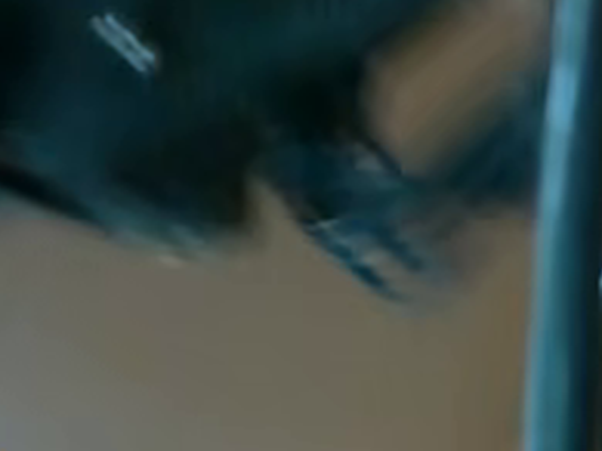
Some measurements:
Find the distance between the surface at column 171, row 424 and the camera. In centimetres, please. 95.2 centimetres
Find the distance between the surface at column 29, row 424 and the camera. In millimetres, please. 956 millimetres
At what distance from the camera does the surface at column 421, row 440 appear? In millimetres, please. 940 millimetres
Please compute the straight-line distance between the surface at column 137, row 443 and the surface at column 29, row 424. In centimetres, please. 9.2 centimetres
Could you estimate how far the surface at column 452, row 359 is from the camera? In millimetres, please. 935 millimetres
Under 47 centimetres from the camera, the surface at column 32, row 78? yes
